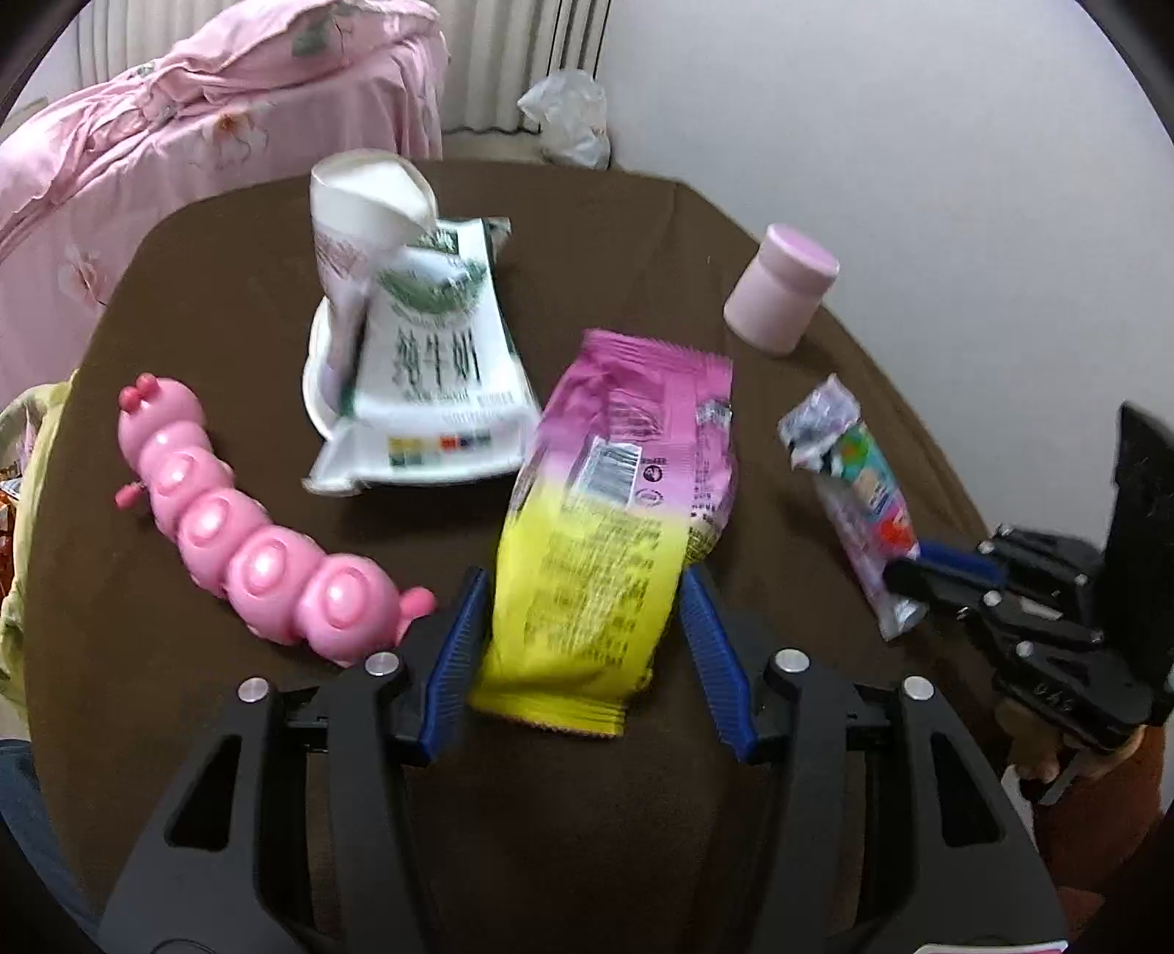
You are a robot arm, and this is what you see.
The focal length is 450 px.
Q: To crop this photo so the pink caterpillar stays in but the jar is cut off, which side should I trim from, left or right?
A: right
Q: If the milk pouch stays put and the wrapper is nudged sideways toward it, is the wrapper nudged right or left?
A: left
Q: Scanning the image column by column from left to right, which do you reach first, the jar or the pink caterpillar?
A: the pink caterpillar
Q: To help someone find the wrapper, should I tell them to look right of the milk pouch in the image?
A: yes
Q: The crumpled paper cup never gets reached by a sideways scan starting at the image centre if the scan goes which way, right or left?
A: right
